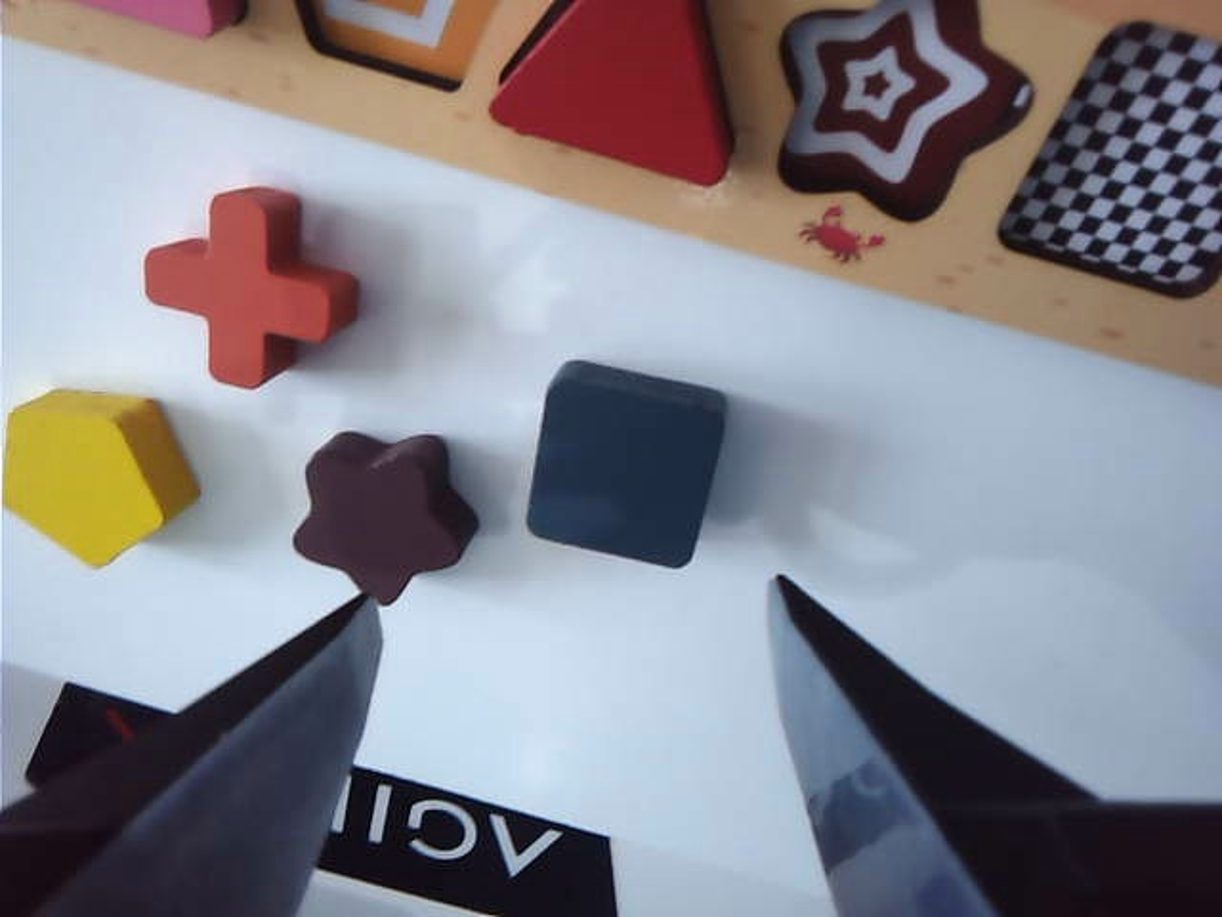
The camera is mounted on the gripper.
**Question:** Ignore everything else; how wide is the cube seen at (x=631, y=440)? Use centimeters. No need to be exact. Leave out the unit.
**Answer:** 3

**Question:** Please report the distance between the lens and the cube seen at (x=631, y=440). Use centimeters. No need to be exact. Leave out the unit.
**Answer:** 15

